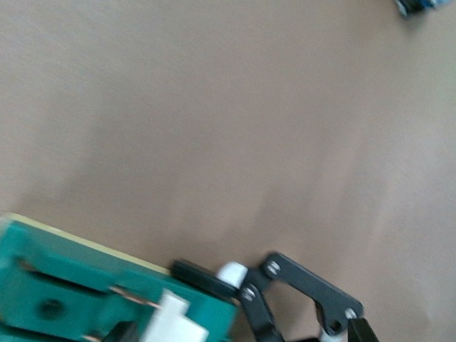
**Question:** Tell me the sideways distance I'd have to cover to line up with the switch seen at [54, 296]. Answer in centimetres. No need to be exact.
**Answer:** 7 centimetres to the left

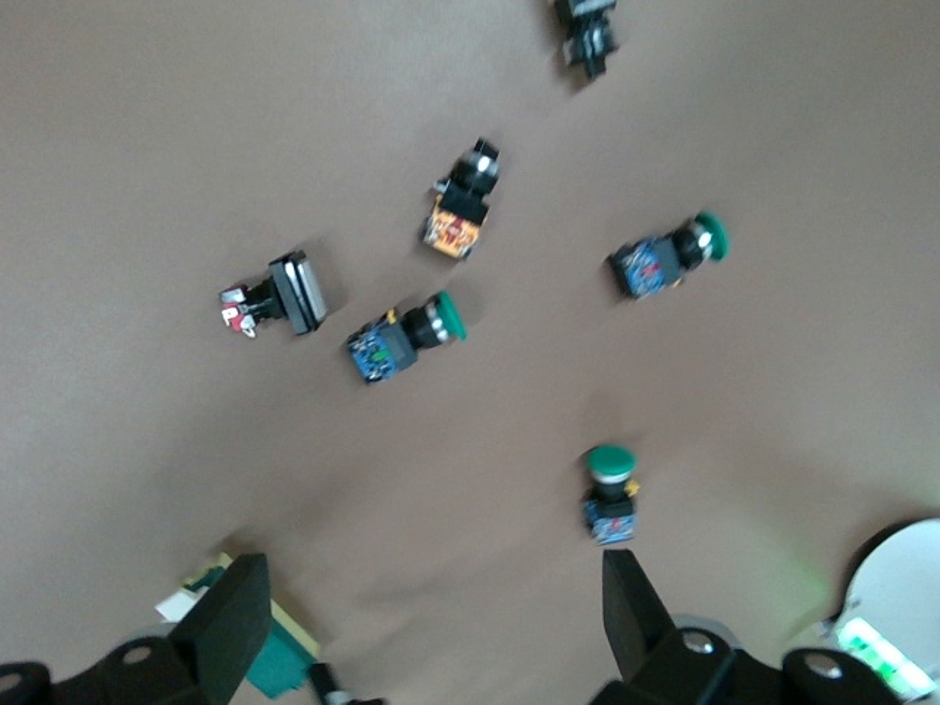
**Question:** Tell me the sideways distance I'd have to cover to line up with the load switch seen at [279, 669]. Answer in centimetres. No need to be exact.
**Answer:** 14 centimetres to the left

